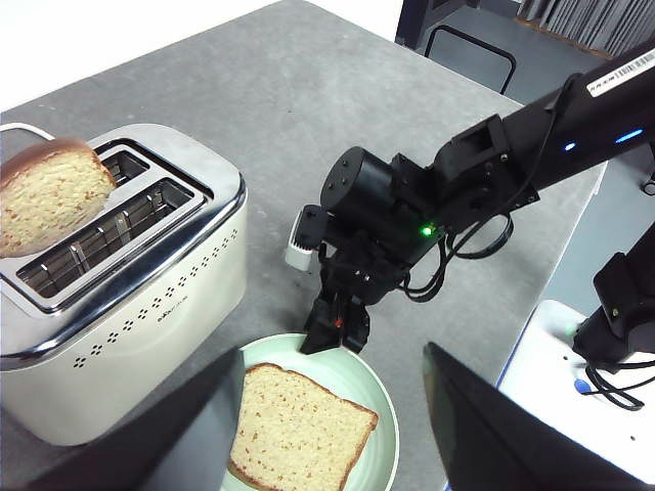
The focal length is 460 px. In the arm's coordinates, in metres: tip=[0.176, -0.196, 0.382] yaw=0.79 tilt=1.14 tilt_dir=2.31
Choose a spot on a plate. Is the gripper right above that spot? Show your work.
Plate: pixel (384, 400)
Where the gripper would land: below the picture
Gap right in the picture ≈ 0.078 m
Gap up in the picture ≈ 0.148 m
Picture right, in the arm's axes = (cos(yaw), sin(yaw)) = (cos(0.79), sin(0.79)) = (0.704, 0.710)
Picture up, in the arm's axes = (-sin(yaw), cos(yaw)) = (-0.710, 0.704)
Move = gap right × picture right + gap up × picture up = 0.078 × (0.704, 0.710) + 0.148 × (-0.710, 0.704) = (-0.050, 0.160) m
Target = tip + move = (0.176, -0.196) + (-0.050, 0.160) = (0.126, -0.036) m
Length of the move = √((-0.050)² + 0.160²) = 0.168 m
Lined up (within 0.02 m)? 0.168 ≥ 0.02, so no
